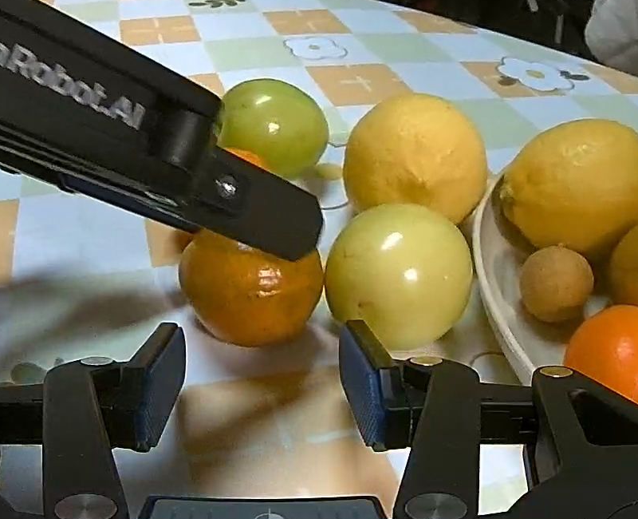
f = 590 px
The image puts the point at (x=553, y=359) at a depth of 187 mm.
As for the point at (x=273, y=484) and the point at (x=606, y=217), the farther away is the point at (x=606, y=217).
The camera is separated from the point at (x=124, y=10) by 415 mm.
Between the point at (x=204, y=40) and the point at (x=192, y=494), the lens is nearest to the point at (x=192, y=494).
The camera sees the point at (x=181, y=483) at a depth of 152 mm.
